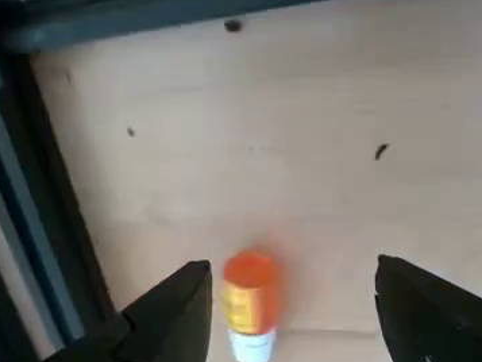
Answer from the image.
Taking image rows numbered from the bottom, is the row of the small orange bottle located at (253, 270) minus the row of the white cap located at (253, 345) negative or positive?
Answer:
positive
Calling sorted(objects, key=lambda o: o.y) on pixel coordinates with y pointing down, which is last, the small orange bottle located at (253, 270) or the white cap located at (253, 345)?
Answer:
the white cap
